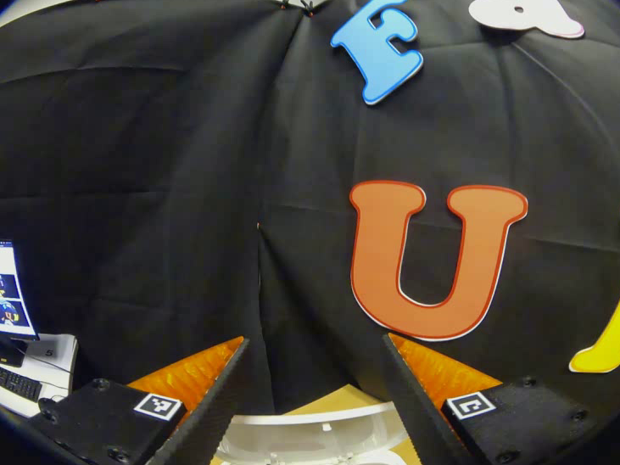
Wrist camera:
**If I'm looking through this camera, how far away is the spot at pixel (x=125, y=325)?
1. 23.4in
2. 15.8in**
1

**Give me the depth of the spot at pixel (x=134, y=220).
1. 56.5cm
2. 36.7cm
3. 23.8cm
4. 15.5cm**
1

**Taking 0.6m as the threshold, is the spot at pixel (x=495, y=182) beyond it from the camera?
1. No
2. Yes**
1

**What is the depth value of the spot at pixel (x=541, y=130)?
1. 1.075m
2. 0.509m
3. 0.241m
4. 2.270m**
3

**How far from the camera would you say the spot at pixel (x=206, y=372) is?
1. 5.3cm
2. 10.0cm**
2

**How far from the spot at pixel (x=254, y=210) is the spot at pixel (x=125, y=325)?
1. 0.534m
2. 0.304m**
1

